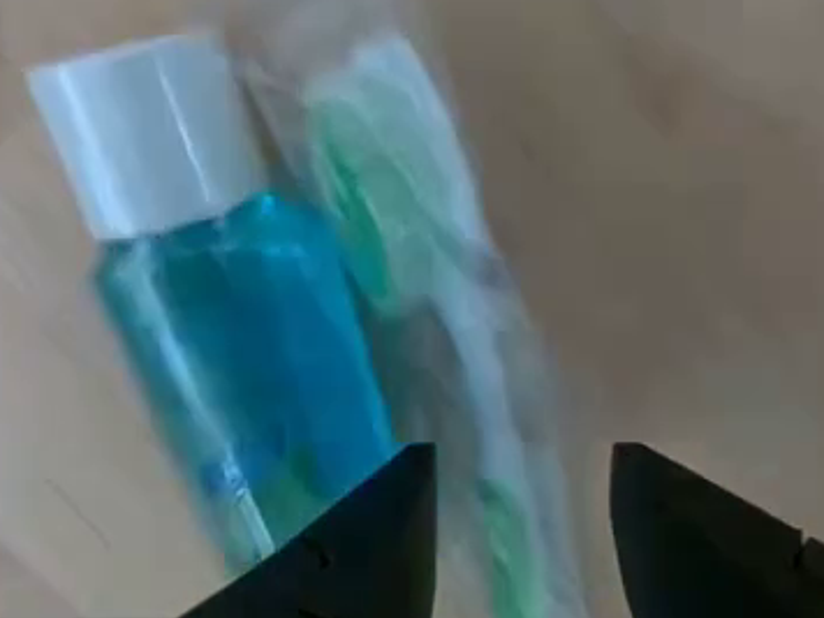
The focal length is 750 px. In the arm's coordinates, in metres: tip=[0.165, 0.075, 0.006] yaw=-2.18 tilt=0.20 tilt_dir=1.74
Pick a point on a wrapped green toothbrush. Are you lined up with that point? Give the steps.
Wrapped green toothbrush: pixel (427, 341)
Going straight down, the gripper lands at: (530, 412)
Offset right in the image ≈ -0.016 m
Offset up in the image ≈ 0.013 m
Image right, in the arm's axes = (cos(yaw), sin(yaw)) = (cos(-2.18), sin(-2.18)) = (-0.572, -0.820)
Image up, in the arm's axes = (-sin(yaw), cos(yaw)) = (0.820, -0.572)
Move = offset right * image right + offset up * image up = -0.016 * (-0.572, -0.820) + 0.013 * (0.820, -0.572) = (0.020, 0.006) m
Target = tip + move = (0.165, 0.075) + (0.020, 0.006) = (0.185, 0.081) m
Distance to move = sqrt(0.020^2 + 0.006^2) = 0.021 m
Lined up (within 0.02 m)? 0.021 >= 0.02, so no
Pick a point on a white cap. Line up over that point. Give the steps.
White cap: pixel (153, 137)
Going straight down, the gripper lands at: (530, 412)
Offset right in the image ≈ -0.052 m
Offset up in the image ≈ 0.045 m
Image right, in the arm's axes = (cos(yaw), sin(yaw)) = (cos(-2.18), sin(-2.18)) = (-0.572, -0.820)
Image up, in the arm's axes = (-sin(yaw), cos(yaw)) = (0.820, -0.572)
Move = offset right * image right + offset up * image up = -0.052 * (-0.572, -0.820) + 0.045 * (0.820, -0.572) = (0.067, 0.017) m
Target = tip + move = (0.165, 0.075) + (0.067, 0.017) = (0.232, 0.092) m
Distance to move = sqrt(0.067^2 + 0.017^2) = 0.069 m
Lined up before moving (within 0.02 m)? 0.069 >= 0.02, so no
